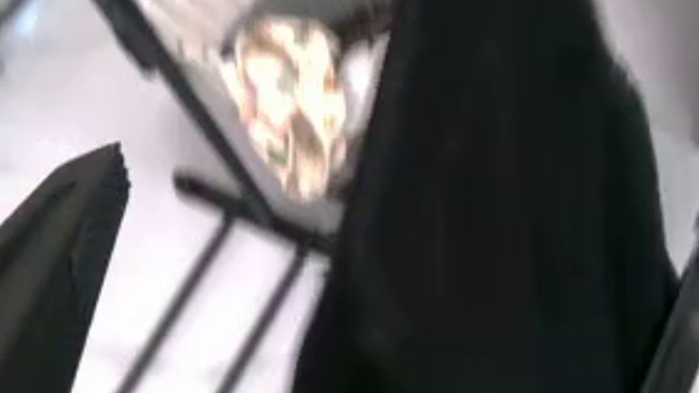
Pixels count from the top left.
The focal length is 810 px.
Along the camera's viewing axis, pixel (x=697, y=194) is 116 centimeters out.
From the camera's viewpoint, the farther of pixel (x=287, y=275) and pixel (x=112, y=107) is pixel (x=112, y=107).
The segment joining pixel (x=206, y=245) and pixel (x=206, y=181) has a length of 11 centimeters.
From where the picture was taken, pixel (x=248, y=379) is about 117 centimeters away.
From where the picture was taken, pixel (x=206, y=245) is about 129 centimeters away.
